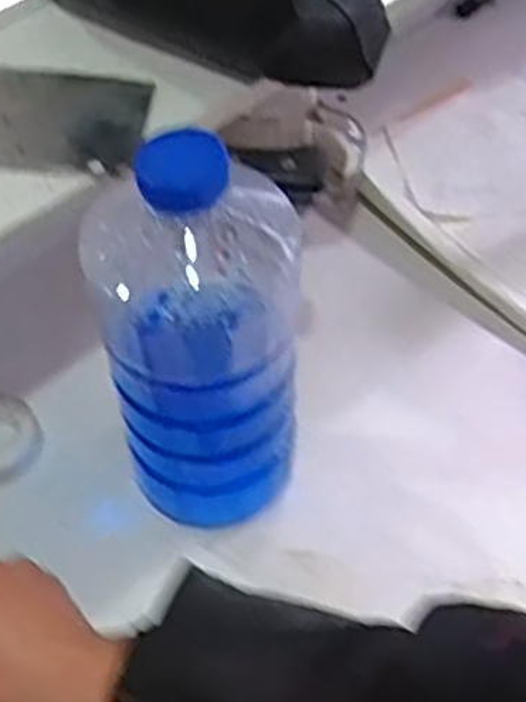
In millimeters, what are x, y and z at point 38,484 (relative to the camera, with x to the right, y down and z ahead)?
(-144, 86, 591)

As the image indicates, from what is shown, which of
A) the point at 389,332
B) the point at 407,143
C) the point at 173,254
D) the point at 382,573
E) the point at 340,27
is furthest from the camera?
the point at 407,143

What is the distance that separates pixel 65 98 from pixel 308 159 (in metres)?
0.142

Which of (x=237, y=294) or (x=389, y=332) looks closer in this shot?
(x=237, y=294)

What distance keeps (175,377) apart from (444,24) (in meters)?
0.635

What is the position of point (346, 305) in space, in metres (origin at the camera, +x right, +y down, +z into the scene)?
(0.059, -0.032, 0.663)

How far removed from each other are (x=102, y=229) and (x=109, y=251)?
0.012 metres

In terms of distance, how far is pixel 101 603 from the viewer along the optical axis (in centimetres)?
55.0

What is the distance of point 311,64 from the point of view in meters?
0.506

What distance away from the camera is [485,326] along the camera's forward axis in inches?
26.25

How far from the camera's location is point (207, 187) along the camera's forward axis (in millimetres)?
403

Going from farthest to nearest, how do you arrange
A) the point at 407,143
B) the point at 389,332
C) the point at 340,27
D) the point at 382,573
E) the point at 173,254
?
the point at 407,143 > the point at 389,332 > the point at 382,573 > the point at 340,27 > the point at 173,254

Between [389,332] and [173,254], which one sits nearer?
[173,254]

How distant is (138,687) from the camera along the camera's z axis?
383mm

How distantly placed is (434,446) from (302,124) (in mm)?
241

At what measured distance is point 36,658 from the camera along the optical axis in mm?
415

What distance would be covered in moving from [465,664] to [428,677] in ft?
0.053

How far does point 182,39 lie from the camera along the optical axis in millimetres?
528

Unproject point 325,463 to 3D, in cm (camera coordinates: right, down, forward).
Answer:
(3.9, 7.1, 58.6)

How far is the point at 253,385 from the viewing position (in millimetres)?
453

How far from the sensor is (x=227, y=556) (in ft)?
1.831

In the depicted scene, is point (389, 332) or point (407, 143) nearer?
point (389, 332)

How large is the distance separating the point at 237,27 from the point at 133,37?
0.072 m
